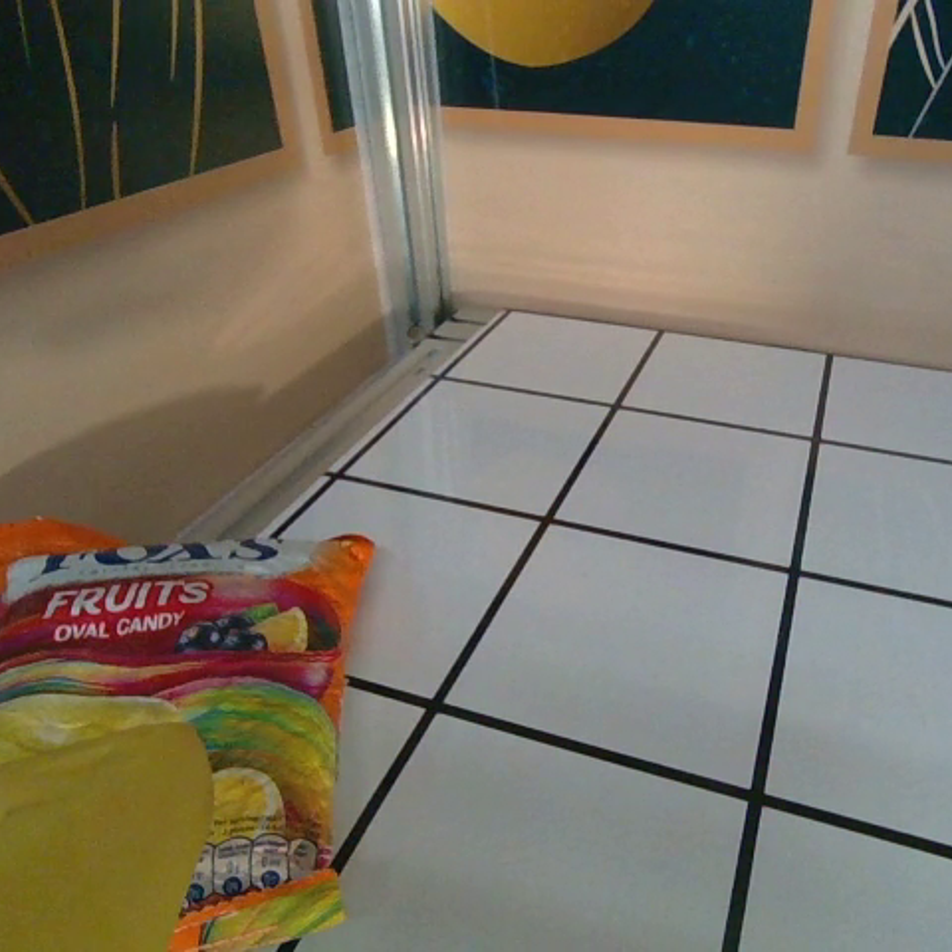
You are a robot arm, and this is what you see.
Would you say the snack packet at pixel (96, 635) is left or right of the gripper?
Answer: Compared with the jaws, the snack packet at pixel (96, 635) is off to the left.
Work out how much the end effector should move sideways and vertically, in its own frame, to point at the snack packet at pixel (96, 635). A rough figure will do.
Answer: The alignment correction needed for the snack packet at pixel (96, 635) in the gripper frame is 0.14 m left and 0.06 m down.
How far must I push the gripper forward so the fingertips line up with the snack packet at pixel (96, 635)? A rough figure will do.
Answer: The approach depth from the fingertips to the snack packet at pixel (96, 635) is about 0.11 m.
